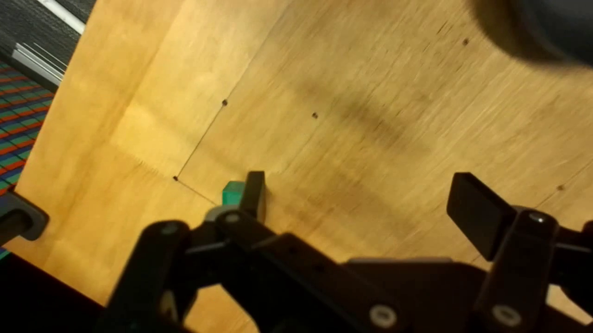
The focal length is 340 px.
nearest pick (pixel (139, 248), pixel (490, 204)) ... pixel (139, 248)
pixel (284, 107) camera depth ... 32.7 cm
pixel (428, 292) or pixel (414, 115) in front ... pixel (428, 292)
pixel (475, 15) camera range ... 28.6 cm
